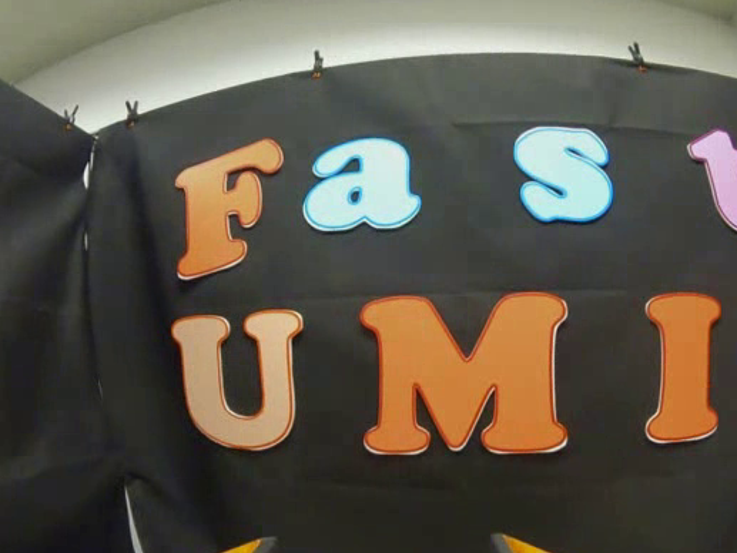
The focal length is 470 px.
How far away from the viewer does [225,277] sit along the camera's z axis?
1004 millimetres

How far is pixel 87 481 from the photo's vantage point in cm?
84.5

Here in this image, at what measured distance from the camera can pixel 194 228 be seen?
106.3cm

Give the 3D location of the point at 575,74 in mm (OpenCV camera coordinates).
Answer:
(465, -560, 894)

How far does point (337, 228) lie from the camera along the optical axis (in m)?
0.94

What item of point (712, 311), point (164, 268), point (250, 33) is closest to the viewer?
point (712, 311)

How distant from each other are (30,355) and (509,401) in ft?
3.33

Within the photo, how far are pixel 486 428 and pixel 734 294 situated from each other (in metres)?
0.58

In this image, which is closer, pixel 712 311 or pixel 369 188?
pixel 712 311

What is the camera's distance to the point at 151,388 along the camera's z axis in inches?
40.88

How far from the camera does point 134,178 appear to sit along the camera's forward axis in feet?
3.90

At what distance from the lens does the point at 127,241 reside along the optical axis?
3.731 ft

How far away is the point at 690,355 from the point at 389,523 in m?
0.69

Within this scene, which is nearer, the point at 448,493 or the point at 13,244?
the point at 448,493

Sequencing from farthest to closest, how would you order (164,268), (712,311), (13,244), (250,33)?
(250,33), (164,268), (13,244), (712,311)

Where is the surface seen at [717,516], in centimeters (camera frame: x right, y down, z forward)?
(68.2, 47.7, 56.2)

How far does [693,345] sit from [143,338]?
1.25 m

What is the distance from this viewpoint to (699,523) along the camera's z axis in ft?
1.89

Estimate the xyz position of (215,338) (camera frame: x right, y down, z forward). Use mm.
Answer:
(-344, 149, 976)

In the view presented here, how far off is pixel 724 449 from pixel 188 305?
1212 mm

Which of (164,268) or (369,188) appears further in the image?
(164,268)

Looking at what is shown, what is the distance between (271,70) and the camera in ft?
3.88

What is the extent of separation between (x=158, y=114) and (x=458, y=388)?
4.038 ft
